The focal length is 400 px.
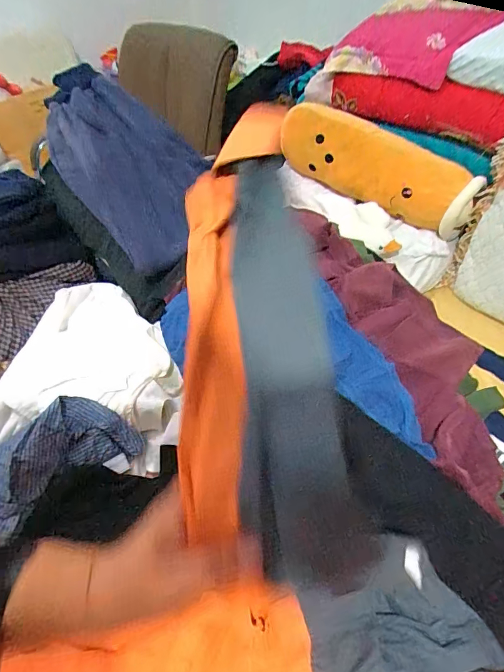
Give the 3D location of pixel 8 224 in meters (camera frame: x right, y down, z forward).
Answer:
(-0.503, -0.231, 0.833)

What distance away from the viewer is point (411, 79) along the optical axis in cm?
105.1

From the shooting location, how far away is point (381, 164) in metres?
1.10

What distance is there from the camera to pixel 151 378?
2.489 ft

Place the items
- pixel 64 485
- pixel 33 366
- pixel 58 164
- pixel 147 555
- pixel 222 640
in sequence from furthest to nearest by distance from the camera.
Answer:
pixel 58 164, pixel 33 366, pixel 64 485, pixel 222 640, pixel 147 555

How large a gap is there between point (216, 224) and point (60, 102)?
0.85 m

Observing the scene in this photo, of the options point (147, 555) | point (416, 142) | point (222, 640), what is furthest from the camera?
point (416, 142)

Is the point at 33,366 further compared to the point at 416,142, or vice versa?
the point at 416,142

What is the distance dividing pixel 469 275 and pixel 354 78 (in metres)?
0.69

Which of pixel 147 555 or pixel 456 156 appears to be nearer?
pixel 147 555

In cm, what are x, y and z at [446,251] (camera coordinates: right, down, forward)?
(50.5, -22.0, 104.7)

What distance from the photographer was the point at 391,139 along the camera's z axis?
108.1 centimetres

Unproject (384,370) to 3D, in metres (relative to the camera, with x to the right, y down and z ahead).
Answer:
(0.190, 0.049, 0.578)

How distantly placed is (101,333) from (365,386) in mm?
528

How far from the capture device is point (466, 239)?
102.8 centimetres

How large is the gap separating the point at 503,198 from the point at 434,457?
64.7 cm

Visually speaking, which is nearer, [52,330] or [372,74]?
[52,330]

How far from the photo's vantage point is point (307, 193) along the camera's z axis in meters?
1.16

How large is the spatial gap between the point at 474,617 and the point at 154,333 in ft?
2.15

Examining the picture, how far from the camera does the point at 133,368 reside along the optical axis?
0.75 metres

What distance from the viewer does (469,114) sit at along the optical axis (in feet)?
3.34

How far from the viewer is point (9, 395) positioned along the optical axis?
704 millimetres

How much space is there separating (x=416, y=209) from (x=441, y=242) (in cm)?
11.5
